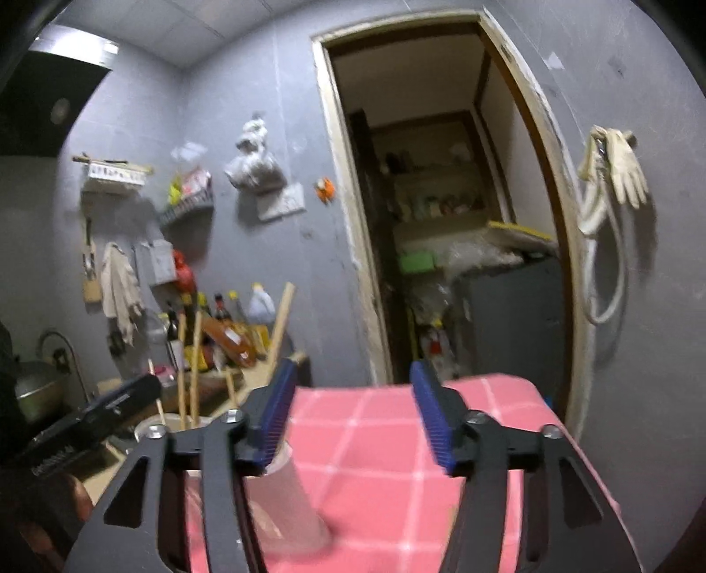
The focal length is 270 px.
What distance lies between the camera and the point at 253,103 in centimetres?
82.8

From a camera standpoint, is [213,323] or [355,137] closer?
[213,323]

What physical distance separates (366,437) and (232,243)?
830 mm

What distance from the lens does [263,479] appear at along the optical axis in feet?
0.480

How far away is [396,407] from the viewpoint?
40.8cm

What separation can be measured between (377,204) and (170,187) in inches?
44.80

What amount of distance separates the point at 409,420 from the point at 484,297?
0.847m

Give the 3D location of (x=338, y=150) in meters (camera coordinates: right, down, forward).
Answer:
(-0.038, -0.460, 0.783)

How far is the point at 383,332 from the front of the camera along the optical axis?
852 mm

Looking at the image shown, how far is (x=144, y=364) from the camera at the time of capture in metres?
0.744

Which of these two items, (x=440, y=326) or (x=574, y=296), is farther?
(x=440, y=326)

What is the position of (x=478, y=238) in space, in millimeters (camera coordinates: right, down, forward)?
(633, -279, 1217)

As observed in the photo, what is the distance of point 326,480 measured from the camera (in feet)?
0.878

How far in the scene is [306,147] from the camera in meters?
0.801

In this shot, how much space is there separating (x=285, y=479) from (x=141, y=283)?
0.983 meters

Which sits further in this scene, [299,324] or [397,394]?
[299,324]

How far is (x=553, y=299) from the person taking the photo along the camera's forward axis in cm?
97.2

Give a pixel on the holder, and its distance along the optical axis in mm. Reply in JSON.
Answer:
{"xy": [287, 498], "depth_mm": 156}
